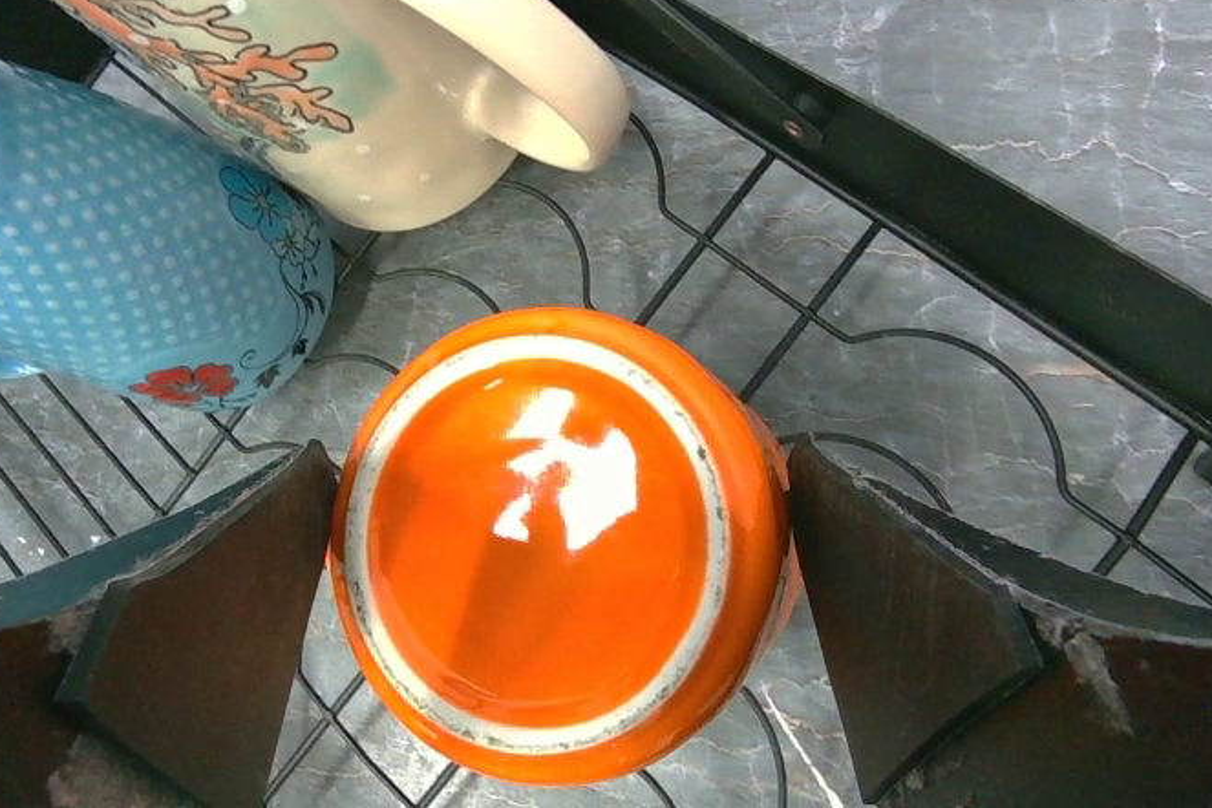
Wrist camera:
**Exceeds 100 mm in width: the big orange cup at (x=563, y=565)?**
no

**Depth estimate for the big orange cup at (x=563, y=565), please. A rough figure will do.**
approximately 130 mm

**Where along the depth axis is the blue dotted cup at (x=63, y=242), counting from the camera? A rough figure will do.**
approximately 173 mm

